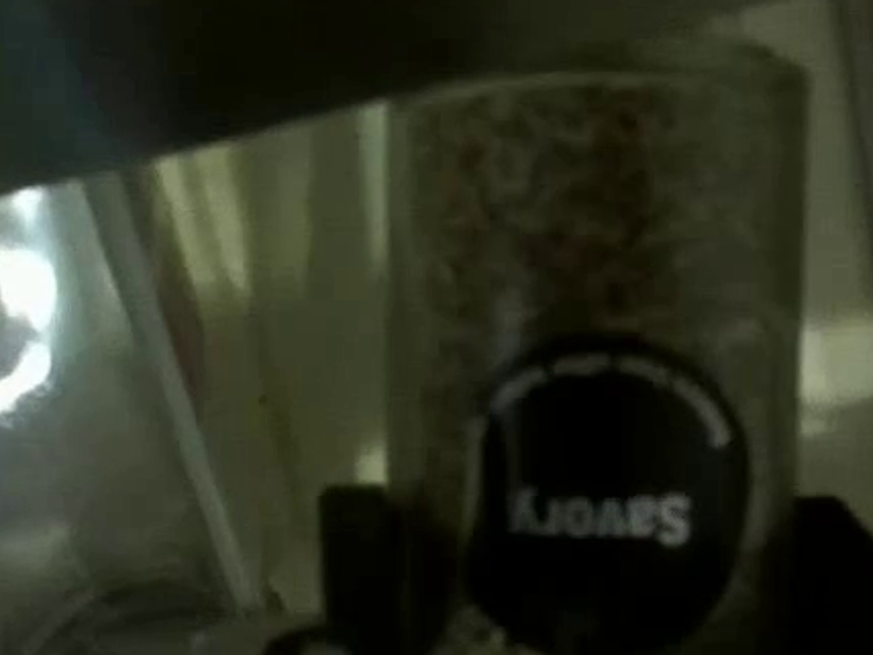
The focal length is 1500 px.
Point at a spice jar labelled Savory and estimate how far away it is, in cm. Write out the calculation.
Pixel: (596, 217)
Endpoints: (396, 464), (790, 476)
Apparent span = sqrt((790 - 396)**2 + (476 - 464)**2) = 394 px
Actual span ~ 3.8 cm
Distance from the camera = focal length * actual span / apparent span = 1500 * 3.8 / 394 = 14.5 cm
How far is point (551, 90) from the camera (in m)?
0.133
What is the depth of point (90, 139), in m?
0.135
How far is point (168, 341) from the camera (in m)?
0.173
